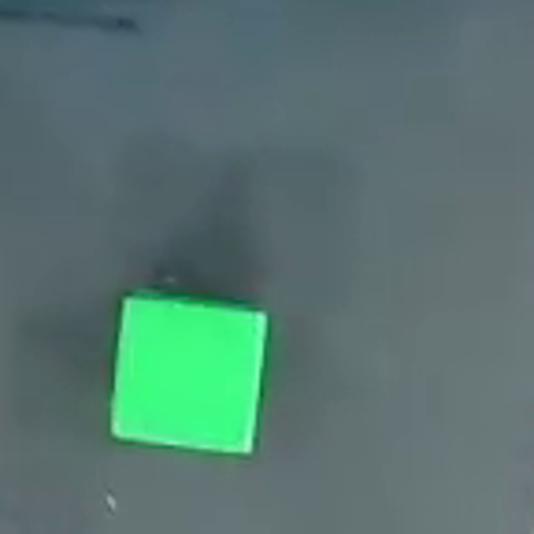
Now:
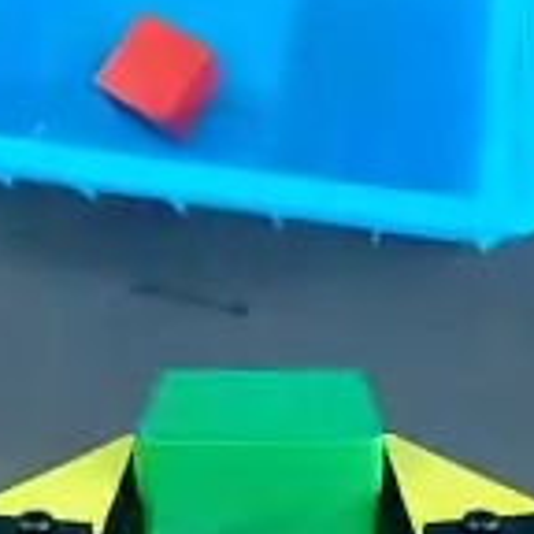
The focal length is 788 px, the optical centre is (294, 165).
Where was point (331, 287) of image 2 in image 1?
out of view
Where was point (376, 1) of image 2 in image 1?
out of view
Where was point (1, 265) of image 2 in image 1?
out of view
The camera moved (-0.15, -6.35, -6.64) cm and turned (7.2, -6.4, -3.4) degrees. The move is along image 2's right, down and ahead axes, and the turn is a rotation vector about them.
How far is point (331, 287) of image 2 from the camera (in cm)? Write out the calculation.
Match in image 1: out of view, so can't triangulate
Estimated depth ≈ 26.4 cm
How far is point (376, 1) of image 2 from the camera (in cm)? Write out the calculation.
Match in image 1: out of view, so can't triangulate
Estimated depth ≈ 28.8 cm
